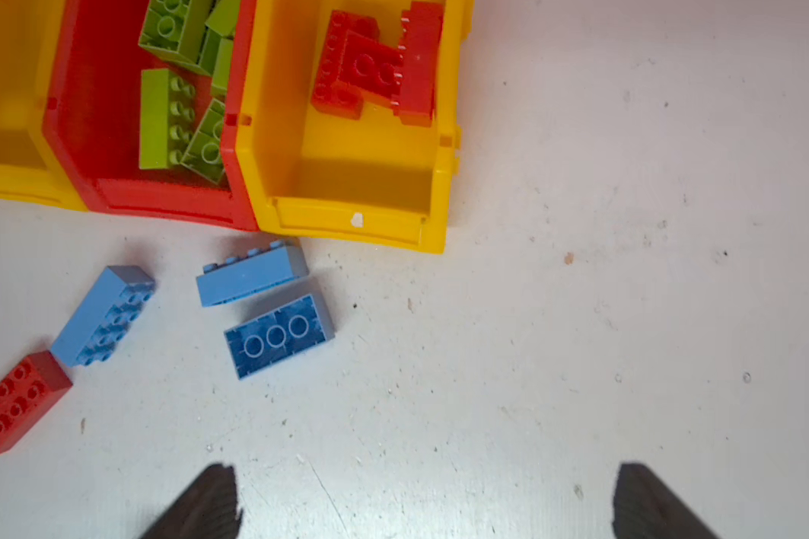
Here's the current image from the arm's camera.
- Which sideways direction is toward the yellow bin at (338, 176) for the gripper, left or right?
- Left.
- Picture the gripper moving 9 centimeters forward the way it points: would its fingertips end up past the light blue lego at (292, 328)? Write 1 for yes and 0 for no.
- 0
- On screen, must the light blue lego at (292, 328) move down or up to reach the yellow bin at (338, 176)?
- Up.
